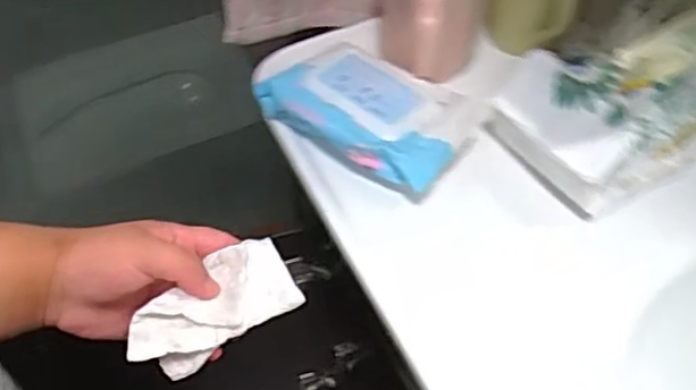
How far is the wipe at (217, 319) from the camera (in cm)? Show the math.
Edge pixels: (126, 359), (283, 260)
Physical span: about 10.8 cm
Apparent span = sqrt((283 - 126)^2 + (359 - 260)^2) = 186 px
Focal length: about 700 px
Depth = focal length * physical span / apparent span = 700 * 10.8 / 186 = 40.6 cm
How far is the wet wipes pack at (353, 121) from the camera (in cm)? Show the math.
Edge pixels: (255, 82), (445, 174)
Physical span: about 16.3 cm
Apparent span = sqrt((445 - 255)^2 + (174 - 82)^2) = 211 px
Depth = focal length * physical span / apparent span = 700 * 16.3 / 211 = 54.1 cm
